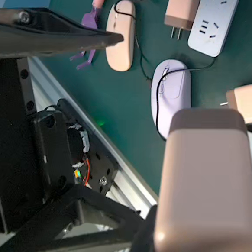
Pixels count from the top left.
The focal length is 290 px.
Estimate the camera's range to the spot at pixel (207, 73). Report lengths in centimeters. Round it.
39 cm.
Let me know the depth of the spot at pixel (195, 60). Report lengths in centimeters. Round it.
40 cm.
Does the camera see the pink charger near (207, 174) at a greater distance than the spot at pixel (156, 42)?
No.
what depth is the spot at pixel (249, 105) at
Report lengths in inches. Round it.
12 in.
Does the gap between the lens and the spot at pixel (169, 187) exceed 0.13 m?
No.
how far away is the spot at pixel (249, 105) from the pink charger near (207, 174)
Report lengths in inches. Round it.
10 in.
